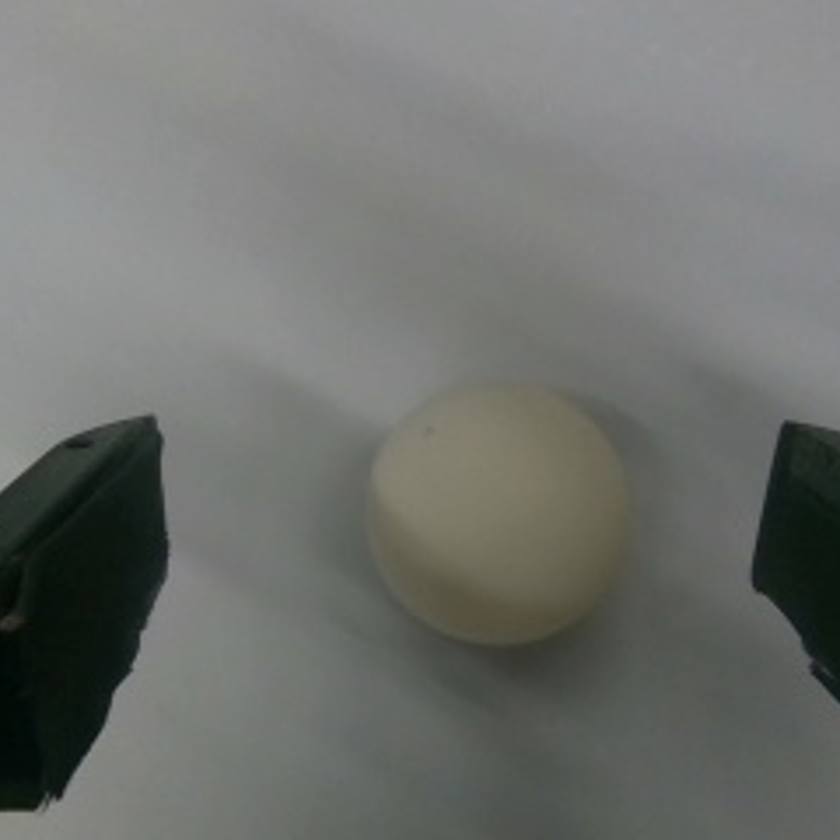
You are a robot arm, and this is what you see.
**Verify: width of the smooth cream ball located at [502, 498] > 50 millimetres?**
no

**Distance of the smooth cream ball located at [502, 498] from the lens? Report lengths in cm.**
9.9

